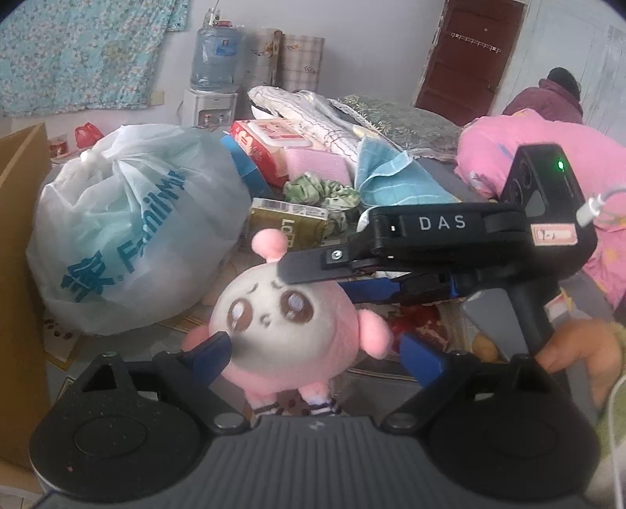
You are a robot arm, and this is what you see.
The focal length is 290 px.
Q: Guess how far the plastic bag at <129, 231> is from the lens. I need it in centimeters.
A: roughly 16.3cm
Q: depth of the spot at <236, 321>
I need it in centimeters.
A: roughly 15.1cm
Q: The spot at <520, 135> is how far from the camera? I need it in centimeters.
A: roughly 56.1cm
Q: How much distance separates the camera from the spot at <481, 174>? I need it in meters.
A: roughly 0.519m
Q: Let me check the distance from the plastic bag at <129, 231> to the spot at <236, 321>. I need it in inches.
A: roughly 3.8in
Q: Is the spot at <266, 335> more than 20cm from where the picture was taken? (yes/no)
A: no
